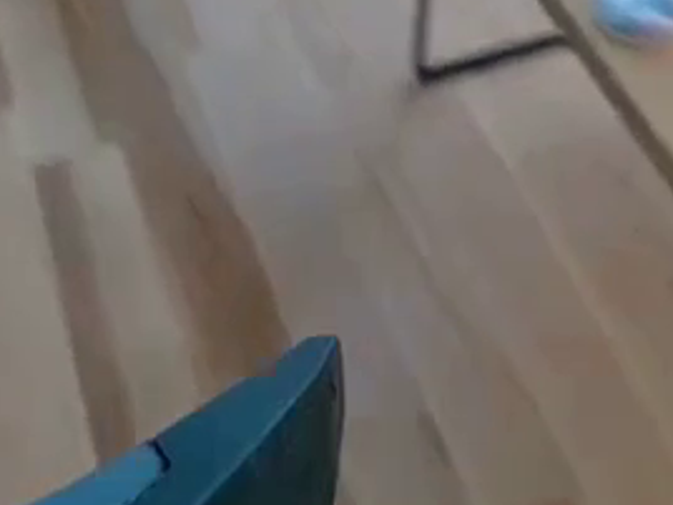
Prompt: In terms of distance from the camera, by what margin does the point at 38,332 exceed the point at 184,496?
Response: 31.4 cm

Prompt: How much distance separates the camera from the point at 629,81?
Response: 25.8 cm

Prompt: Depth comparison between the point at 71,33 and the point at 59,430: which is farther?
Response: The point at 71,33

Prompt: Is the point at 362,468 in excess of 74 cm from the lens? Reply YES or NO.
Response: NO

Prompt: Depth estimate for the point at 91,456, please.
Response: 35.1 cm

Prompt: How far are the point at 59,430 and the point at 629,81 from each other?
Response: 26.5 cm

